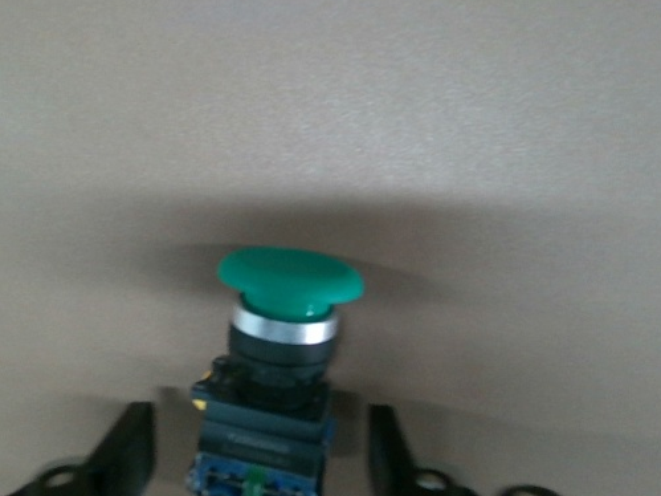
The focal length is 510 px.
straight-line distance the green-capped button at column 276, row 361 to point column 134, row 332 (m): 0.058
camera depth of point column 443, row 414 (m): 0.157
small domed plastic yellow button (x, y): Small domed plastic yellow button not found
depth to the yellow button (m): Not in view
